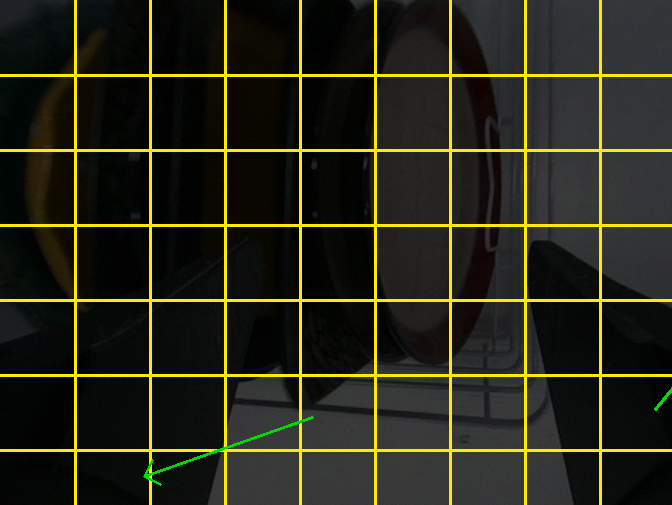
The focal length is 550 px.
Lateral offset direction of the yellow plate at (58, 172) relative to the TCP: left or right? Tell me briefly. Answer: To center on the yellow plate at (58, 172), the arm must translate left.
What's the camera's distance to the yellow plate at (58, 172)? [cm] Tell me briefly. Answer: The yellow plate at (58, 172) lies at roughly 25.7 centimeters from the camera.
